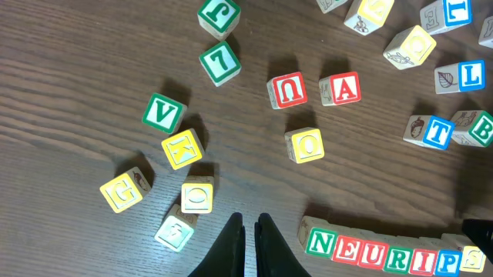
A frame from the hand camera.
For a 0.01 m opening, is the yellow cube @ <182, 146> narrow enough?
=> no
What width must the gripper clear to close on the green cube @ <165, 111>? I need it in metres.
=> 0.032 m
